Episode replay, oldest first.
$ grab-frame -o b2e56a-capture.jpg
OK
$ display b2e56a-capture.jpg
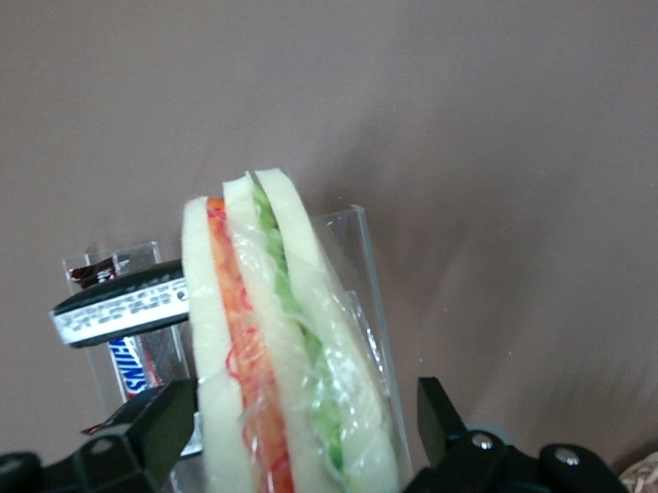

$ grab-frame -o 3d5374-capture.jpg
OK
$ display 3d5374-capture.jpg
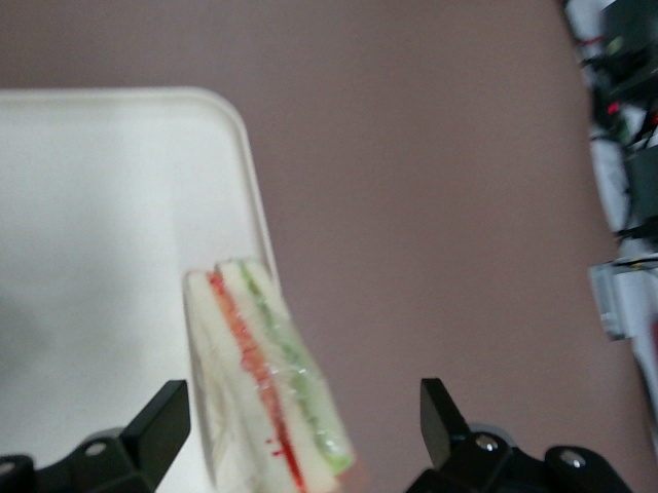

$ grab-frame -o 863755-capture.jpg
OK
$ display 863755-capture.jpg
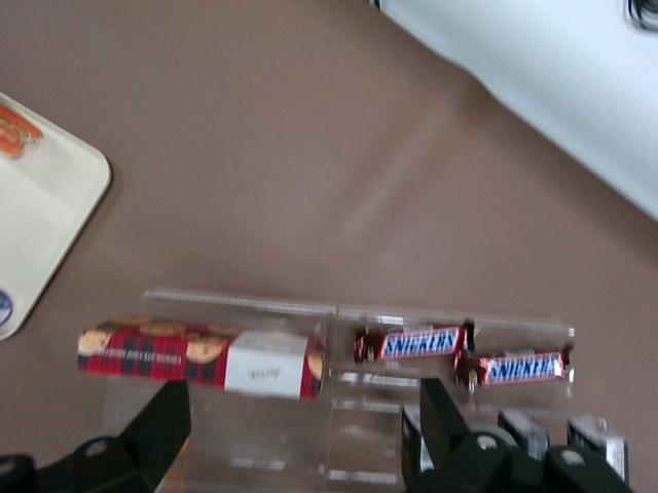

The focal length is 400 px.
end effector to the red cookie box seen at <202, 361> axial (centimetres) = 21.4
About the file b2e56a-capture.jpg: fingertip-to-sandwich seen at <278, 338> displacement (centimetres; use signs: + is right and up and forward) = (-0.7, 2.9, -2.9)
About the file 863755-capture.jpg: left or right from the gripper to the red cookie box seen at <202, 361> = left
